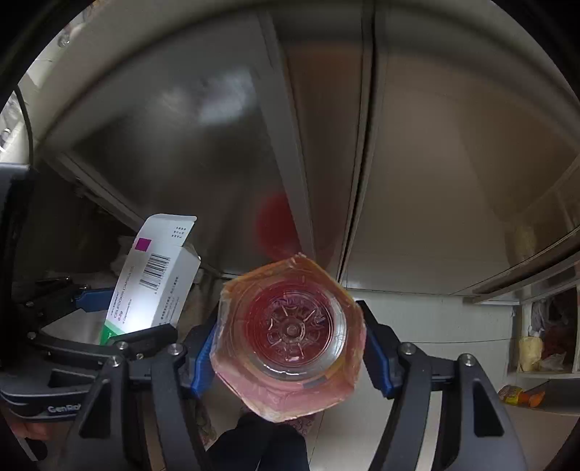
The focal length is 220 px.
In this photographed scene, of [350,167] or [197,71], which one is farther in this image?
[350,167]

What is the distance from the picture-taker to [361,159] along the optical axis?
0.513ft

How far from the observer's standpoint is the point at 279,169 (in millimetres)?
181

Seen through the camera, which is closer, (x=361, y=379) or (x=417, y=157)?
(x=417, y=157)

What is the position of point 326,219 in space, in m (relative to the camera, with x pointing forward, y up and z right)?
(0.263, 0.037, 0.043)

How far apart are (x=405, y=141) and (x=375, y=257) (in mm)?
264

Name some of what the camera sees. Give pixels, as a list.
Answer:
- orange plastic bottle [290, 337]

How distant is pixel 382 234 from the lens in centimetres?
27.3

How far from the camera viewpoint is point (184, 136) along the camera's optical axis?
0.467ft

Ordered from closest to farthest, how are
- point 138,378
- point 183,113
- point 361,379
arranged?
point 138,378 → point 183,113 → point 361,379

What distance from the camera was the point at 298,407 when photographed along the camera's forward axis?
0.066 m

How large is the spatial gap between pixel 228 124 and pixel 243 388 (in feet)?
0.508

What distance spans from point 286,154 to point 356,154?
0.055 m

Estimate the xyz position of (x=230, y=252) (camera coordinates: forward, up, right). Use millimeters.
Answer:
(439, -5, -124)

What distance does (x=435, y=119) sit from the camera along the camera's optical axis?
0.325 feet

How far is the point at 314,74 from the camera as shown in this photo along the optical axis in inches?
3.61

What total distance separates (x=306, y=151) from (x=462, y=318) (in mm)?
853

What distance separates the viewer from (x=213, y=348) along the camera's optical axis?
0.249 ft
